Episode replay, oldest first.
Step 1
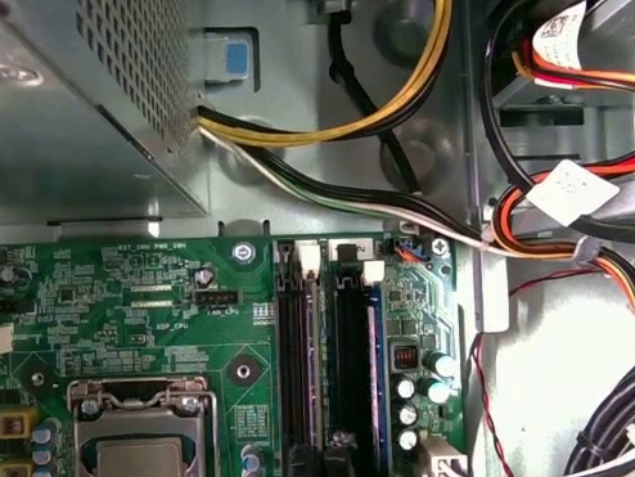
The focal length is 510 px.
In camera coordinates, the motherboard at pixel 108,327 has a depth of 0.180 m.
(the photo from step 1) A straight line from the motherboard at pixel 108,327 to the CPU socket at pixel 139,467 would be 0.051 m long.
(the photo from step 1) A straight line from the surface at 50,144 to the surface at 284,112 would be 0.125 m long.
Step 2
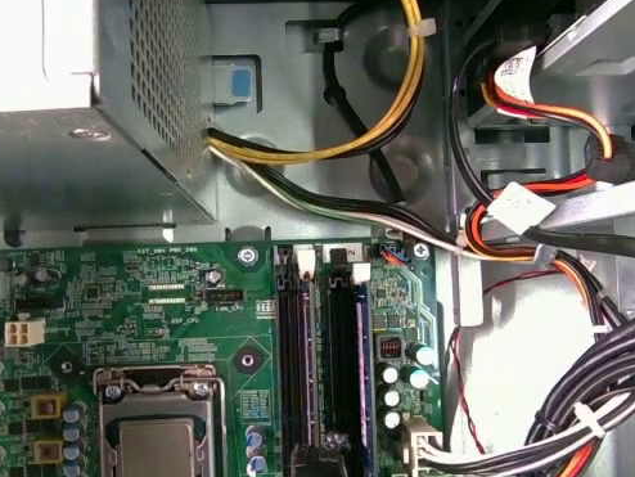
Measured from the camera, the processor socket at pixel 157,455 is 0.196 m away.
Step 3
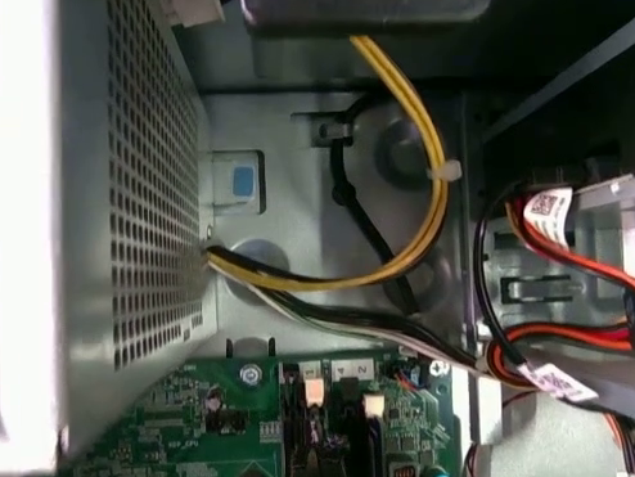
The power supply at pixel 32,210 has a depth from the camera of 0.056 m.
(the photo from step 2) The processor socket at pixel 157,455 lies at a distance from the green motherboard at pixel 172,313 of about 0.058 m.
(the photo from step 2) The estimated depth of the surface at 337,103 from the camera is 0.230 m.
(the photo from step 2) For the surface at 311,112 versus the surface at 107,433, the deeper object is the surface at 311,112.
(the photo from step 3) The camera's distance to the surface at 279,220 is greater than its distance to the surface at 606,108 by 0.075 m.
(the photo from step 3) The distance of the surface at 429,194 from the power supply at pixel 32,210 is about 0.180 m.
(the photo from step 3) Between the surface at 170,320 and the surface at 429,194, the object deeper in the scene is the surface at 429,194.
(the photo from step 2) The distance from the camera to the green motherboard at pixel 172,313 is 0.207 m.
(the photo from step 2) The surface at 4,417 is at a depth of 0.198 m.
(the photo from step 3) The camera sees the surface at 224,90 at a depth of 0.212 m.
